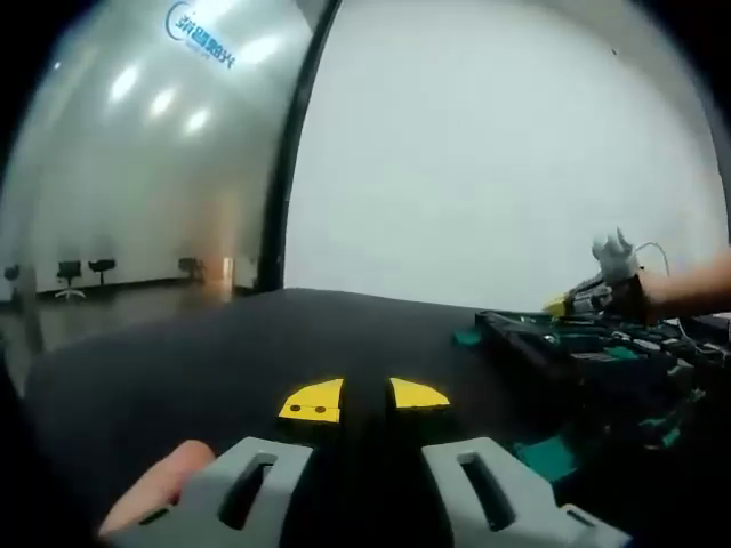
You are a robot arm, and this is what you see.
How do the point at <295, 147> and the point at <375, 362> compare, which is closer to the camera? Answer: the point at <375, 362>
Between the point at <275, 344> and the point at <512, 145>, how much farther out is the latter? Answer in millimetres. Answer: approx. 326 mm
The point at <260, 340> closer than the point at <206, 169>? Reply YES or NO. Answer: YES
